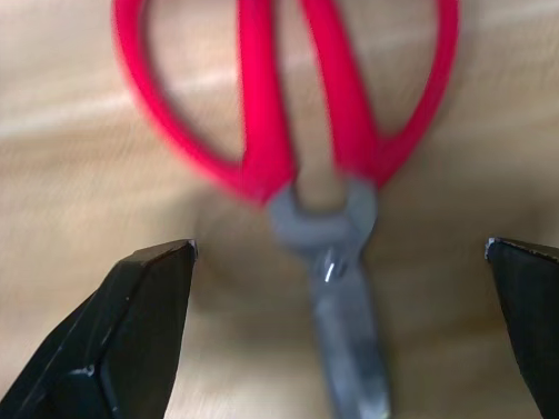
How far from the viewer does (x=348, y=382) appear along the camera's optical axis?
0.096 meters

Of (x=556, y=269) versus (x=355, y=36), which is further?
(x=355, y=36)

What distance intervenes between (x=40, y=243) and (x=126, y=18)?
6.2 cm

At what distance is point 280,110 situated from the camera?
0.107 meters

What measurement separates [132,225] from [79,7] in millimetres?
62

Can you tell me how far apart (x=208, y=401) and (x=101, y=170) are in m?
0.064

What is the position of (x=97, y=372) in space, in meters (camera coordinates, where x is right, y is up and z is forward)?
(-0.025, -0.023, 0.062)

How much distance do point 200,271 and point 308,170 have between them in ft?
0.117

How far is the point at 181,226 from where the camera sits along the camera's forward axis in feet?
0.361

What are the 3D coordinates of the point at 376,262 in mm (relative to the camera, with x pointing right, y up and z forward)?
(22, -12, 101)

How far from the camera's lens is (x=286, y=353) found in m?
0.101

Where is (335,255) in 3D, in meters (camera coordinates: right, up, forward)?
(0.013, -0.010, 0.100)

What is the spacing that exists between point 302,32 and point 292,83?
0.55 inches

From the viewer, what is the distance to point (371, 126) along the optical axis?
0.102m

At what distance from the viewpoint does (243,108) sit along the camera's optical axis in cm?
10.8

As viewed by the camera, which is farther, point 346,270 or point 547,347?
point 346,270

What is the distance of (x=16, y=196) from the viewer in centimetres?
11.8

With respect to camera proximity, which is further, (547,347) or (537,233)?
(537,233)

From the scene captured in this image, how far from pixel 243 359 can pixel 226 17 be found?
0.283ft

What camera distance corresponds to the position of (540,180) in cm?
10.0

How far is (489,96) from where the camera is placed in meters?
0.104
